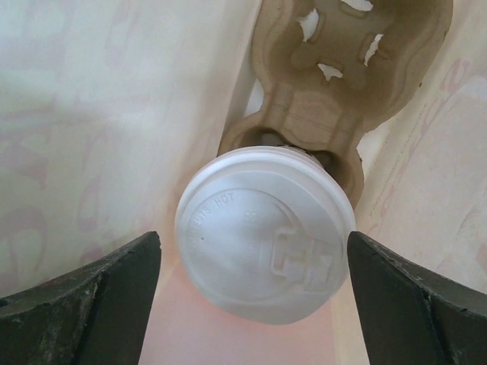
* **the lid grip opening:** 7.4 centimeters.
* **the lid z distance from camera:** 14.5 centimeters.
